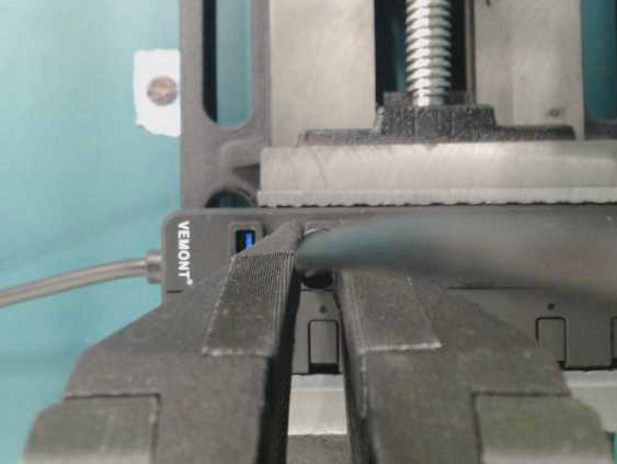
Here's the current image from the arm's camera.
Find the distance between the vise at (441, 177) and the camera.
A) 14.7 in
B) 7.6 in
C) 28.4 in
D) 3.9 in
B) 7.6 in

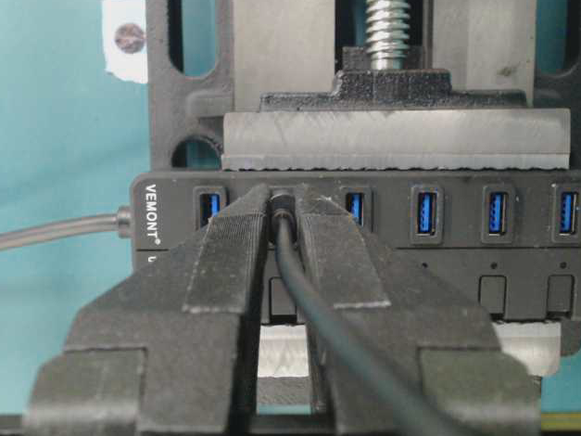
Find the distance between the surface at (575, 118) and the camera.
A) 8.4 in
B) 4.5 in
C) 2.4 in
A) 8.4 in

